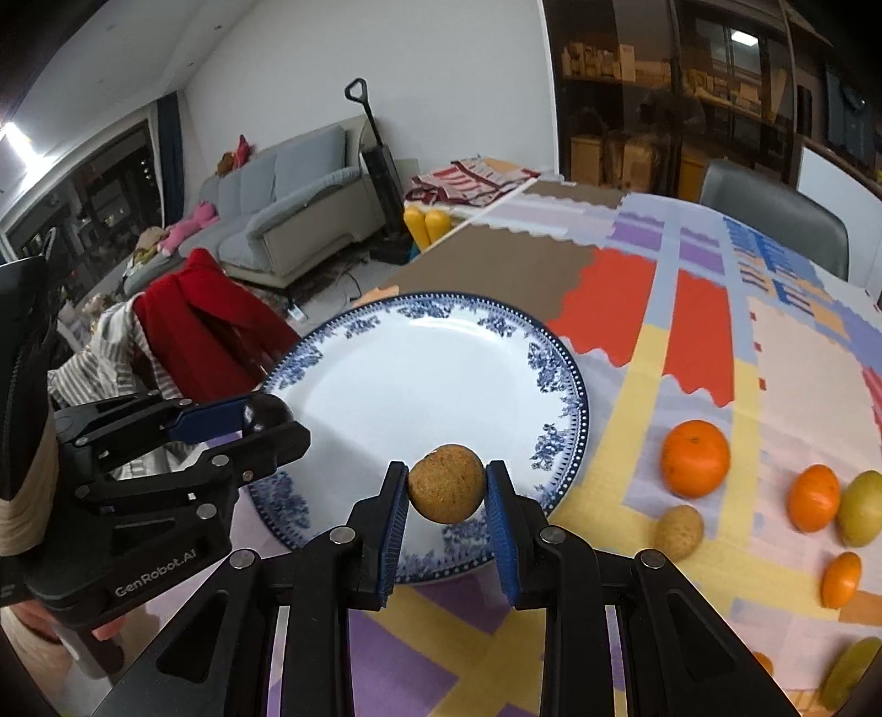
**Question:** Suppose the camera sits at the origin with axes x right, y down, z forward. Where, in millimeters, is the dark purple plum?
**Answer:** (-84, 16, 144)

